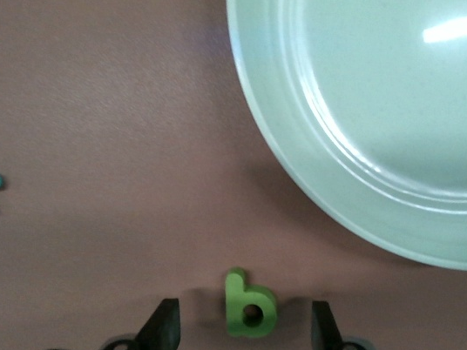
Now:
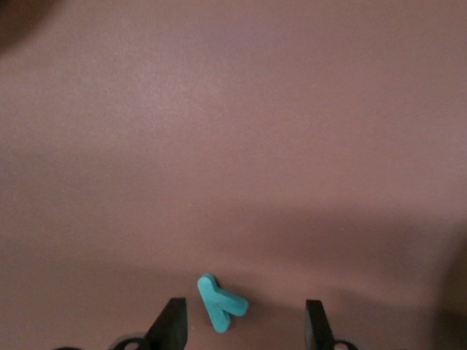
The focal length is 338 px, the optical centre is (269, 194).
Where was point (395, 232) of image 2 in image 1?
[122, 20]
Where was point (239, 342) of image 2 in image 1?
[15, 230]
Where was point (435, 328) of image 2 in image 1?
[220, 124]
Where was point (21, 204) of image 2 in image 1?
out of view
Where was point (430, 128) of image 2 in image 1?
out of view
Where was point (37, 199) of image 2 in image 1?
out of view
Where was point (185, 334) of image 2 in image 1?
on the gripper
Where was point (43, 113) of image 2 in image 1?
out of view
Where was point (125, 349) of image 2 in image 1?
on the gripper
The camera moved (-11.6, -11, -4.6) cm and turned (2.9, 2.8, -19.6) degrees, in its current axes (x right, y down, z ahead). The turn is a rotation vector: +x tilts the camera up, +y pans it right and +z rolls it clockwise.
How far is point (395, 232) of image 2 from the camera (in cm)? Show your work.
Match in image 1: (122, 20)
Lens distortion: small
Without the rotation = (122, 20) rotated by (-2.9, -2.8, 19.6) degrees = (171, -3)
Parallax in y = -3 - 232 = -235 px
Pixels from centre = -3 - 194 = -197 px
Depth = (focal length * move down - pixels from centre * move ahead) / parallax = (338 * (-11) - (-197) * (-4.6)) / (-235) = (-3718 - 906.2) / (-235) = -4624.2 / (-235) = 19.7 cm
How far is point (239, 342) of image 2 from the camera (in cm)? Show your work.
Match in image 1: (15, 230)
Lens distortion: small
Without the rotation = (15, 230) rotated by (-2.9, -2.8, 19.6) degrees = (-12, 155)
Parallax in x = -12 - 239 = -251 px
Pixels from centre = -12 - 269 = -281 px
Depth = (focal length * move right - pixels from centre * move ahead) / parallax = (338 * (-11.6) - (-281) * (-4.6)) / (-251) = (-3920.8 - 1292.6) / (-251) = -5213.4 / (-251) = 20.8 cm
